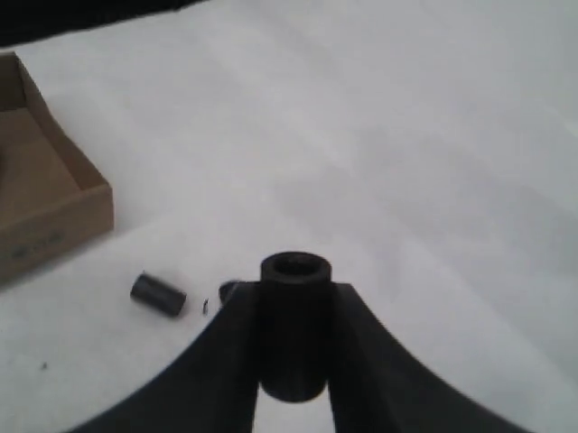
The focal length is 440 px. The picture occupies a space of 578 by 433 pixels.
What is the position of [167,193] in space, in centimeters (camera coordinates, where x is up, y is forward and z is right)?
(0.3, 38.1, -10.4)

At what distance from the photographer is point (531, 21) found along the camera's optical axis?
0.552m

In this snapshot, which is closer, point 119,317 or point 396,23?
point 119,317

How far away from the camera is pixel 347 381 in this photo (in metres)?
0.087

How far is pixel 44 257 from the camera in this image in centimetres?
30.7

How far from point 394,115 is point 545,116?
0.207 meters

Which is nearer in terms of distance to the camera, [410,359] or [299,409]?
[410,359]

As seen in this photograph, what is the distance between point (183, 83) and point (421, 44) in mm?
319

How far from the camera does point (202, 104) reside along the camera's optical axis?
1.529 feet

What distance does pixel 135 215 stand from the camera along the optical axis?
0.359 meters

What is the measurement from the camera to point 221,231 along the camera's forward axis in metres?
0.373

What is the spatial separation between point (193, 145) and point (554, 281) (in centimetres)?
37.5

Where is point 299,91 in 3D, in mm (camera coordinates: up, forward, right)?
(125, 526, 11)

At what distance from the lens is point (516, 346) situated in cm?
38.1

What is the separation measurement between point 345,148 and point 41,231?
0.302 metres

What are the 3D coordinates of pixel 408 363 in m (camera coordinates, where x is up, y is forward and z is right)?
(-0.029, 0.079, 0.021)

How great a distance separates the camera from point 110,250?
33.4 cm

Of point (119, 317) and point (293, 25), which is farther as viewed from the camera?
point (293, 25)

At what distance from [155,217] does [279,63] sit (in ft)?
0.924

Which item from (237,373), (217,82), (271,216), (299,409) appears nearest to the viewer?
(237,373)

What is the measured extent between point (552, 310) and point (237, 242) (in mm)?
298

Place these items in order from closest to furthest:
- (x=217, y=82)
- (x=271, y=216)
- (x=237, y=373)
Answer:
(x=237, y=373)
(x=271, y=216)
(x=217, y=82)

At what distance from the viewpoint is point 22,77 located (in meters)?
0.359
